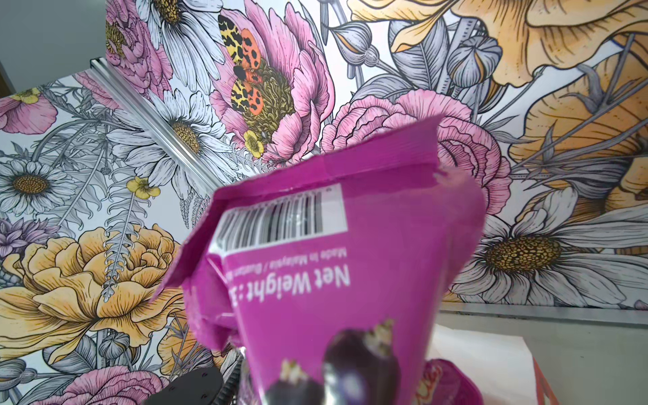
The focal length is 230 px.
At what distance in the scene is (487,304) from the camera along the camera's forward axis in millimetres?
501

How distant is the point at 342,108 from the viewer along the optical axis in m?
0.378

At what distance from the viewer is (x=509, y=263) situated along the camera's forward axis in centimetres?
41.2

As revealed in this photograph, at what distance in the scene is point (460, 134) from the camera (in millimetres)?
318

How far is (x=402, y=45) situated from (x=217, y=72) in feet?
1.173

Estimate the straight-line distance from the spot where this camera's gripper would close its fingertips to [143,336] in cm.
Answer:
64.9

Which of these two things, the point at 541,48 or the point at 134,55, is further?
the point at 134,55

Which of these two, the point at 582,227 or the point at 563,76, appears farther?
the point at 582,227

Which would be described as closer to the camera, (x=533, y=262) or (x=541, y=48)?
(x=541, y=48)

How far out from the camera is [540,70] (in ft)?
0.800

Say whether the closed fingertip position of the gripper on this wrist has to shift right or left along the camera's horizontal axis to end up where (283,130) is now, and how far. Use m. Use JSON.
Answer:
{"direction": "left", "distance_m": 0.069}

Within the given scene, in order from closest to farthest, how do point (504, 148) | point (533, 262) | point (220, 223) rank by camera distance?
1. point (220, 223)
2. point (504, 148)
3. point (533, 262)

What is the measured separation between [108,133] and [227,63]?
0.394 m

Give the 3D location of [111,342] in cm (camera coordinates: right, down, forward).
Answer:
(-46.0, 26.5, 50.5)

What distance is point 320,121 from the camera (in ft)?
1.359

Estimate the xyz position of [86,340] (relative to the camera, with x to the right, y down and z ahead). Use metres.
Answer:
(-0.493, 0.249, 0.481)

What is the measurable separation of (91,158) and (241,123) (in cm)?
37.8

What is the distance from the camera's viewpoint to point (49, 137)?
50.6cm

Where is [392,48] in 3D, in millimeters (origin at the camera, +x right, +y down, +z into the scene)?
(97, -202, 295)

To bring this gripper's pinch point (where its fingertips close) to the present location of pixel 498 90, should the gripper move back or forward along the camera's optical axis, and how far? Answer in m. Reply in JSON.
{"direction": "forward", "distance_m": 0.176}

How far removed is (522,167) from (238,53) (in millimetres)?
481

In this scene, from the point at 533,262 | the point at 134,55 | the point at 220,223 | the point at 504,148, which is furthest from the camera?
the point at 134,55

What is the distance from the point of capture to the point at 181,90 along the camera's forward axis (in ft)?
1.738

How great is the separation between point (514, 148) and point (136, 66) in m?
0.779

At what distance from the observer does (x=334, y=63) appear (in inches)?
13.40

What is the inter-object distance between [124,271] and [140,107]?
16.05 inches

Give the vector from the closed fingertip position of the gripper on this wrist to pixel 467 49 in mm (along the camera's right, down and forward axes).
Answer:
(174, -229, 167)
